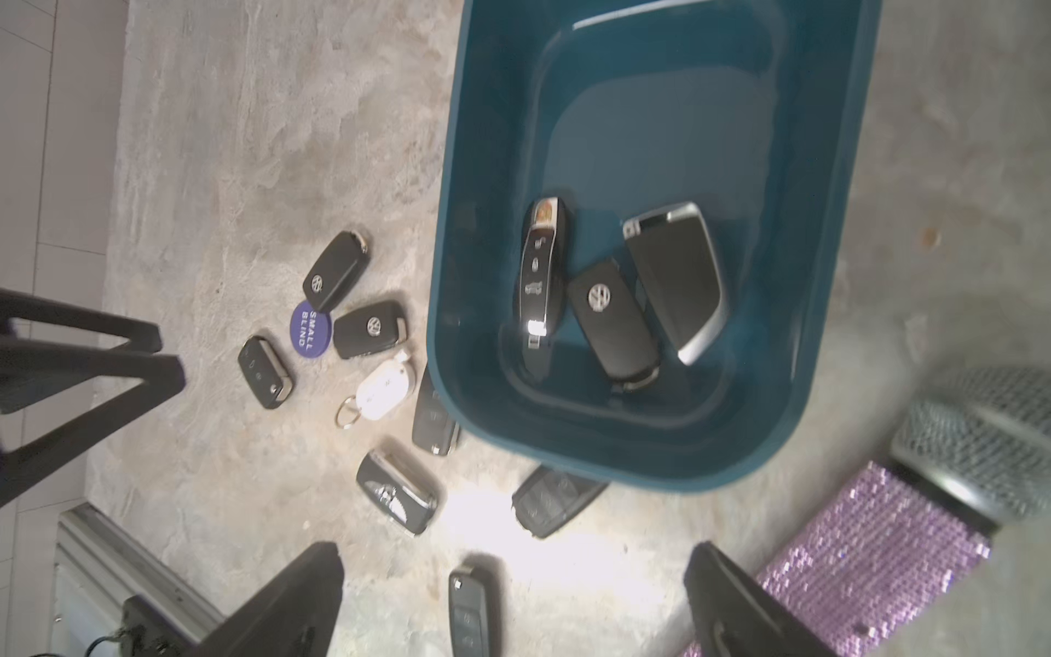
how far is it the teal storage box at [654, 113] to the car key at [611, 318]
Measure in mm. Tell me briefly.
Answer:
~115mm
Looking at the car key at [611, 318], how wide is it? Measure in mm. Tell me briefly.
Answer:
About 33mm.
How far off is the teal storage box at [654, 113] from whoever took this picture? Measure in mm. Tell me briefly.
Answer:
Somewhere near 214mm.
